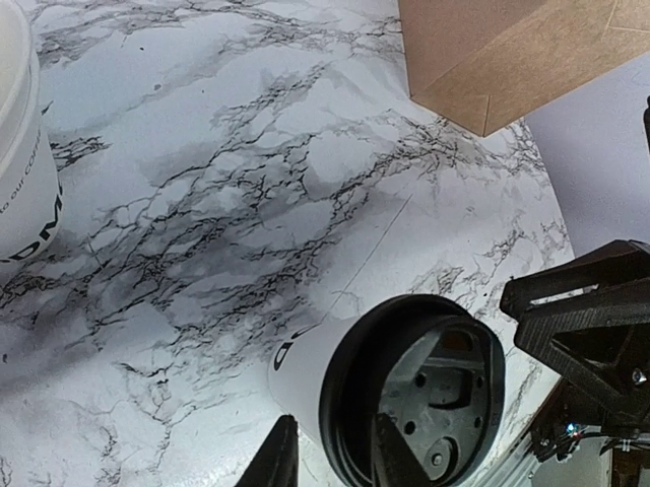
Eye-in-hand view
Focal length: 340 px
> What distance separates the surface at column 180, row 177 from the camera? In cm, please.
20.0
> Need depth of the surface at column 601, row 230 from the camera. In cm, please.
45.1
> depth from camera for the surface at column 614, row 339
In cm, please.
11.6
> Compute the depth difference, the surface at column 84, row 433 minus the surface at column 348, row 336. In cm, please.
2.2
